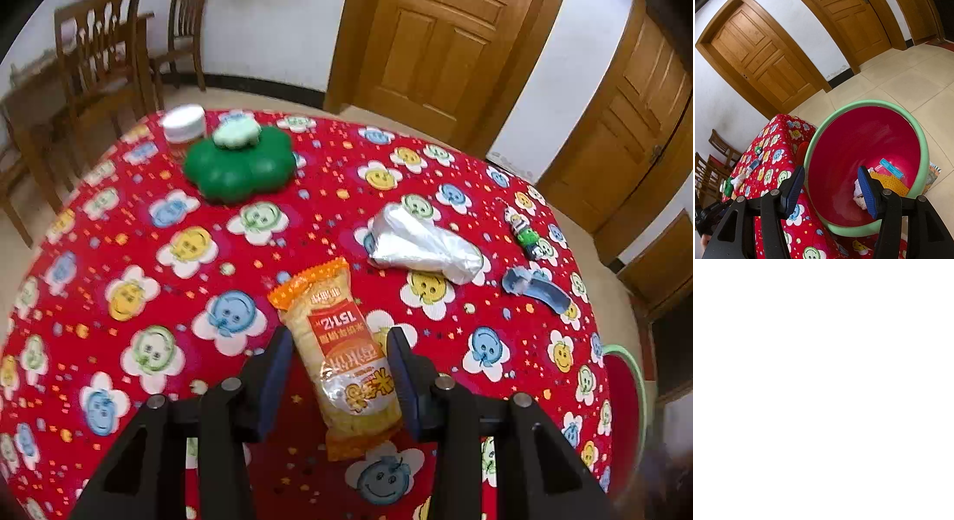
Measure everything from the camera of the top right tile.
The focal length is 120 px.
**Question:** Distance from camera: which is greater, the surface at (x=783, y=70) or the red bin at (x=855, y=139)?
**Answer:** surface at (x=783, y=70)

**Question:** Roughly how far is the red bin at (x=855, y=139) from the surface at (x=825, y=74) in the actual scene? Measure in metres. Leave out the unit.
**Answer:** 1.309

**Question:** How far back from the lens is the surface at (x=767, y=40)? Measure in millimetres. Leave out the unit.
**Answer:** 1139

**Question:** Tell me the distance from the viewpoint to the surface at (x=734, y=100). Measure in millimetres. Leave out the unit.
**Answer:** 1354

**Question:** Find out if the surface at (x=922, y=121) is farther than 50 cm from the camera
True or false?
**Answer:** True.

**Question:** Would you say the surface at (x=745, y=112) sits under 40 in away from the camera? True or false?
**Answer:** False.

